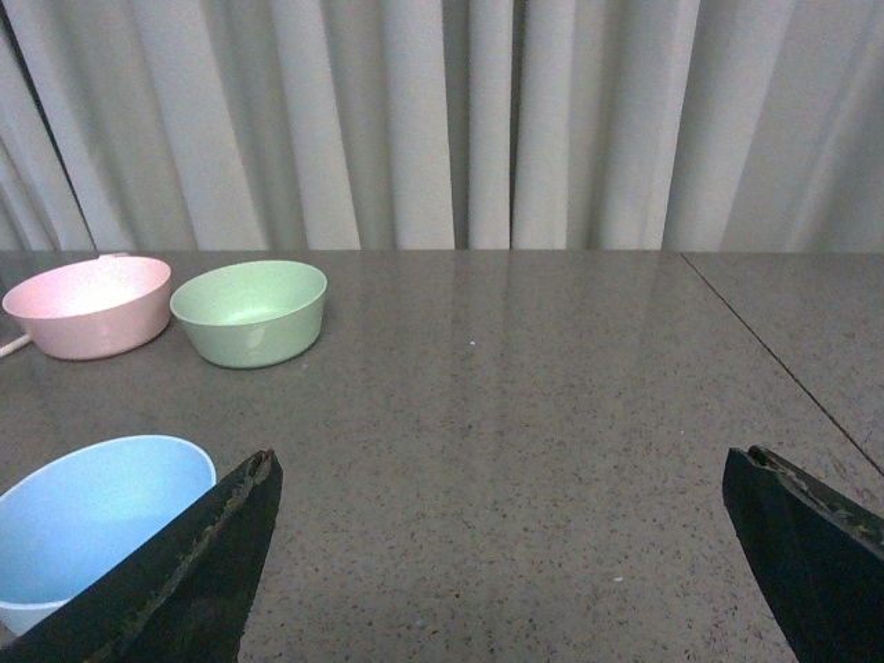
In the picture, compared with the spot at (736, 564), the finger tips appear higher.
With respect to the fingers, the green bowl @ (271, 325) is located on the left.
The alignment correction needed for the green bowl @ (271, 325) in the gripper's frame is 13 cm to the left and 12 cm down.
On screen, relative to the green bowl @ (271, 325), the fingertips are lower.
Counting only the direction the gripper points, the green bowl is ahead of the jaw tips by 26 cm.
